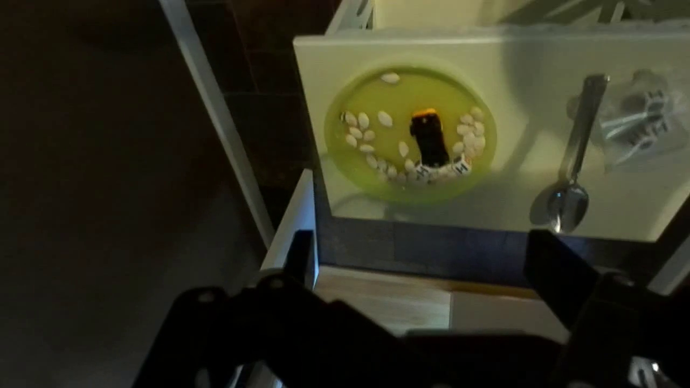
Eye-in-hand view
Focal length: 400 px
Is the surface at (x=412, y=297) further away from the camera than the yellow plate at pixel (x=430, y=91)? Yep.
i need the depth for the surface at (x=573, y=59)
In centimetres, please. 35.1 centimetres.
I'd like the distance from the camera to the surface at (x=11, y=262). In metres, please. 0.729 metres.
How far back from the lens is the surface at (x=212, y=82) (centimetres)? 129.8 centimetres.
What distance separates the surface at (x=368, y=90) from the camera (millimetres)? 410 millimetres.
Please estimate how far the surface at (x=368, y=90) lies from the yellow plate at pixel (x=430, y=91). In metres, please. 0.063 metres.
